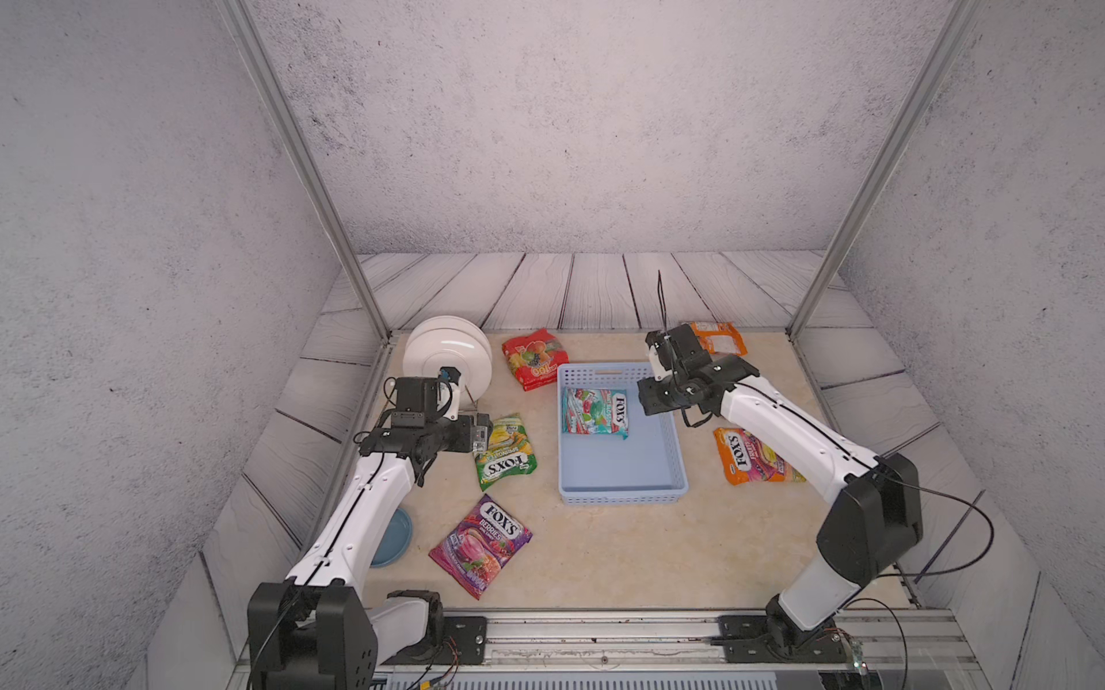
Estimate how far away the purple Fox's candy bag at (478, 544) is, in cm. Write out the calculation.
Edge pixels: (454, 523), (503, 564)
Real size ≈ 12.5 cm
Apparent size = √((503 - 454)² + (564 - 523)²) = 64 px
Focal length ≈ 430 px
Depth = focal length × real size / apparent size = 430 × 12.5 / 64 = 84.0 cm
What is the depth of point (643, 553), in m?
0.85
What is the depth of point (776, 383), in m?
1.12
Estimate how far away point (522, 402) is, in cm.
107.9
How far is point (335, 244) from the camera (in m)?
1.02
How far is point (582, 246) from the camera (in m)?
1.06
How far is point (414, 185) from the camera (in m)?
0.95
